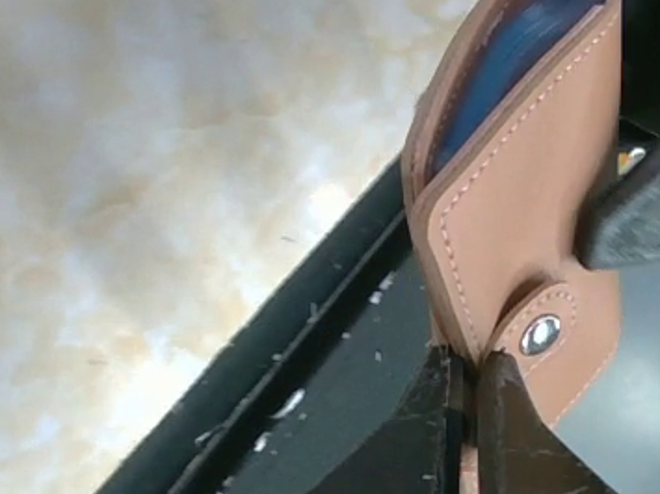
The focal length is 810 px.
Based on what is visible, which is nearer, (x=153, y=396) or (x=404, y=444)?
(x=404, y=444)

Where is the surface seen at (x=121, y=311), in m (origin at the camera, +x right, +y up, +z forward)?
(-0.059, -0.019, 0.248)

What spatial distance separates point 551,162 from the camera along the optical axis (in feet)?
0.45

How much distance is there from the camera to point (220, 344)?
27.8 centimetres

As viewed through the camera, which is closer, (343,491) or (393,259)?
(343,491)

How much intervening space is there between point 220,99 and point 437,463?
0.20m

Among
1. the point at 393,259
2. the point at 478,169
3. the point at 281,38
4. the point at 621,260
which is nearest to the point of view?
the point at 478,169

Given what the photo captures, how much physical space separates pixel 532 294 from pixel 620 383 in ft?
1.49

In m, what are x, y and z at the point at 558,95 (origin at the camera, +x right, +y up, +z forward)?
(0.039, 0.026, 0.133)

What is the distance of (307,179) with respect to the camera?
299 millimetres

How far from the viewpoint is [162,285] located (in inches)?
10.13

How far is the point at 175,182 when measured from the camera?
257 mm

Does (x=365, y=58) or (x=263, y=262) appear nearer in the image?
(x=263, y=262)

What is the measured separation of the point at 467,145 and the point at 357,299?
214 mm

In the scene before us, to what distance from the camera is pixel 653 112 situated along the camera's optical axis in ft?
0.68

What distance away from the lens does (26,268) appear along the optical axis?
226 mm

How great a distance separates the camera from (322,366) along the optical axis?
1.038 ft

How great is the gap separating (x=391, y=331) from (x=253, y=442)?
8.1cm

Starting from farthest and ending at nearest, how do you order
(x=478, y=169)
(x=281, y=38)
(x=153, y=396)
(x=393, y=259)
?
(x=393, y=259) > (x=281, y=38) > (x=153, y=396) > (x=478, y=169)

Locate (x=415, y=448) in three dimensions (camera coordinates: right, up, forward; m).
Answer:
(0.010, -0.024, 0.095)

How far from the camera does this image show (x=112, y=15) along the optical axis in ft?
0.77

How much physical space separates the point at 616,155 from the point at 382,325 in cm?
19.1

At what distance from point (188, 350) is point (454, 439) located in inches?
6.99
